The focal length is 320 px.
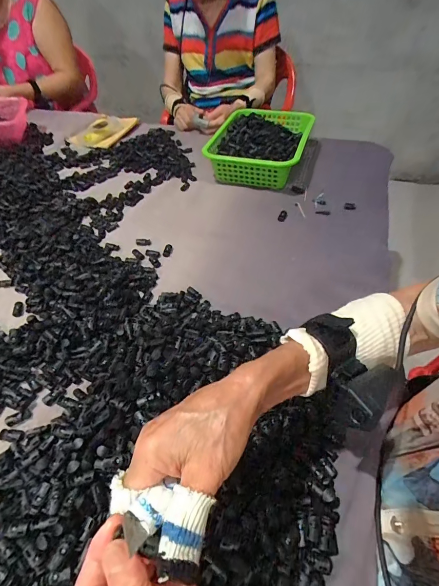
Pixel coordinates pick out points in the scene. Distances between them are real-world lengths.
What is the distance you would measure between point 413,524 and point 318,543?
3.30 inches

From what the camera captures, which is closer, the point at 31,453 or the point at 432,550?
the point at 432,550

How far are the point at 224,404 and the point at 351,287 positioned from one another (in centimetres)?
41.4

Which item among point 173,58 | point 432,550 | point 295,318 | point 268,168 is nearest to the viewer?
point 432,550

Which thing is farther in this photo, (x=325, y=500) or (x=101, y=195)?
(x=101, y=195)

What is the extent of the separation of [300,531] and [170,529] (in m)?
0.188

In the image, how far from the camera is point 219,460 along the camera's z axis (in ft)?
0.633

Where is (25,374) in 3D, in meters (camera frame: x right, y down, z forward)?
(-0.266, 0.111, 0.432)

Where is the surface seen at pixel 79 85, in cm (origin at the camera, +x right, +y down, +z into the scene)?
(-58.2, -86.2, 131.6)

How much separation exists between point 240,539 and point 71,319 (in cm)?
35.1

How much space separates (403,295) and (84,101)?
1.551m

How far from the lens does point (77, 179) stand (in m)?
0.808

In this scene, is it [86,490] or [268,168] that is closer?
[86,490]

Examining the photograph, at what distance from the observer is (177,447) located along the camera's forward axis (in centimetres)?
19.7

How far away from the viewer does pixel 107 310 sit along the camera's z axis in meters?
0.476

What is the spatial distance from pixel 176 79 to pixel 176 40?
11.0cm

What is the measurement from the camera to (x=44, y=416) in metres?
0.398

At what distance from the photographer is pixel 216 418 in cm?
20.3

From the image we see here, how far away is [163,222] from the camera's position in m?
0.679

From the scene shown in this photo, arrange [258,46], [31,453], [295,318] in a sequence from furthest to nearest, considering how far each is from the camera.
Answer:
1. [258,46]
2. [295,318]
3. [31,453]

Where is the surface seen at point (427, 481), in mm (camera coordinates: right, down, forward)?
(177, 161, 269)

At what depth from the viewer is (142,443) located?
0.673 ft

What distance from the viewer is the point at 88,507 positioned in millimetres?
315
